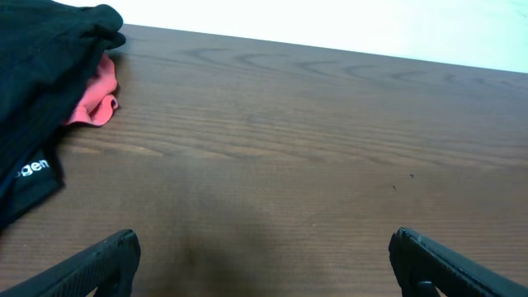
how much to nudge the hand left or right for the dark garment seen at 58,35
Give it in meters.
Left by 0.206 meters.

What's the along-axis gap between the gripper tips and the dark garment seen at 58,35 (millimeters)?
214 millimeters.

